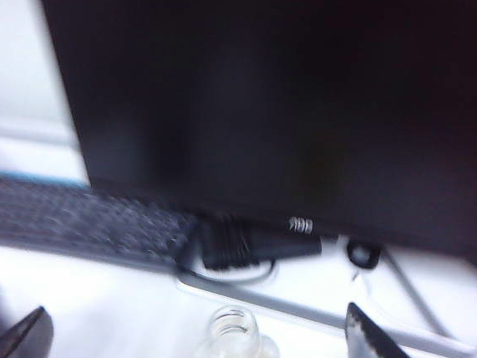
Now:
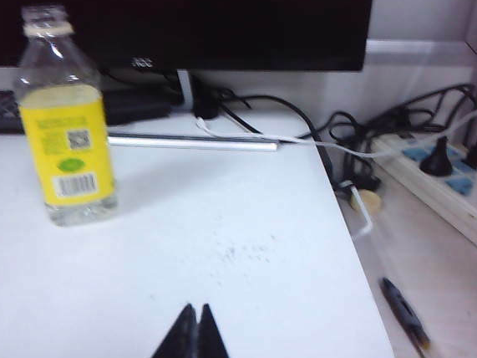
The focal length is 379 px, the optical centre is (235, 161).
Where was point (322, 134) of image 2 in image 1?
out of view
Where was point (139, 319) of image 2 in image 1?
out of view
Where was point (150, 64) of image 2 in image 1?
[311, 226]
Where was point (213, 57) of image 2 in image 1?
[395, 234]
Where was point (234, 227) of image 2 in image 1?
out of view
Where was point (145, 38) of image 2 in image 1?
[310, 203]
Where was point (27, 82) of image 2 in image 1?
out of view
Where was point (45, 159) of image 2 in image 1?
out of view
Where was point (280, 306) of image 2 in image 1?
out of view
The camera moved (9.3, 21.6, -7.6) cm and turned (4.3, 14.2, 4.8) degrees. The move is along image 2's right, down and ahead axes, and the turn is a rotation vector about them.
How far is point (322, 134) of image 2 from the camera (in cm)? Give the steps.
Same point in image 1: out of view, so can't triangulate
Estimated depth ≈ 56.0 cm
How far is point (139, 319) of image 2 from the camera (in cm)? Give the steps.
Same point in image 1: out of view, so can't triangulate
Estimated depth ≈ 23.6 cm
